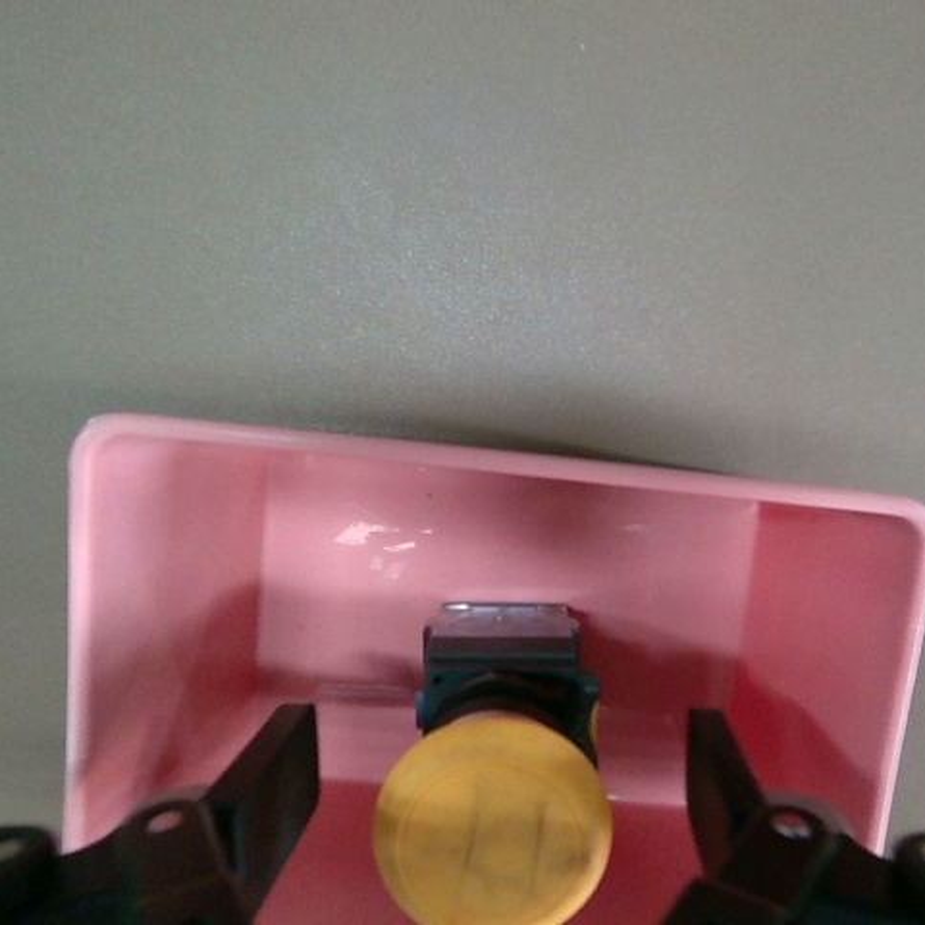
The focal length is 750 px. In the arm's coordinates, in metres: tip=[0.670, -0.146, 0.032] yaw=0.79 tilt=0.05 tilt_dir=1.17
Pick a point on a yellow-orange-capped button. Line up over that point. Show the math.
Yellow-orange-capped button: at (494, 823)
Where the gripper would land: (508, 736)
Offset right in the picture ~ -0.001 m
Offset up in the picture ~ 0.007 m, ignoring height (the point only appears below the landing spot because of the viewpoint)
Picture right, in the arm's axes = (cos(yaw), sin(yaw)) = (cos(0.79), sin(0.79)) = (0.704, 0.710)
Picture up, in the arm's axes = (-sin(yaw), cos(yaw)) = (-0.710, 0.704)
Move = offset right * picture right + offset up * picture up = -0.001 * (0.704, 0.710) + 0.007 * (-0.710, 0.704) = (-0.006, 0.004) m
Goal = tip + move = (0.670, -0.146) + (-0.006, 0.004) = (0.664, -0.142) m
Distance to move = sqrt((-0.006)**2 + 0.004**2) = 0.007 m
Already lined up (within 0.02 m)? 0.007 < 0.02, so yes
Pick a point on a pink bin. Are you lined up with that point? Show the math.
Pink bin: at (806, 581)
Where the gripper would land: (508, 736)
Offset right in the picture ~ 0.069 m
Offset up in the picture ~ 0.032 m
Picture right, in the arm's axes = (cos(yaw), sin(yaw)) = (cos(0.79), sin(0.79)) = (0.704, 0.710)
Picture up, in the arm's axes = (-sin(yaw), cos(yaw)) = (-0.710, 0.704)
Move = offset right * picture right + offset up * picture up = 0.069 * (0.704, 0.710) + 0.032 * (-0.710, 0.704) = (0.026, 0.072) m
Goal = tip + move = (0.670, -0.146) + (0.026, 0.072) = (0.696, -0.074) m
Distance to move = sqrt(0.026**2 + 0.072**2) = 0.077 m
Lined up (within 0.02 m)? 0.077 >= 0.02, so no
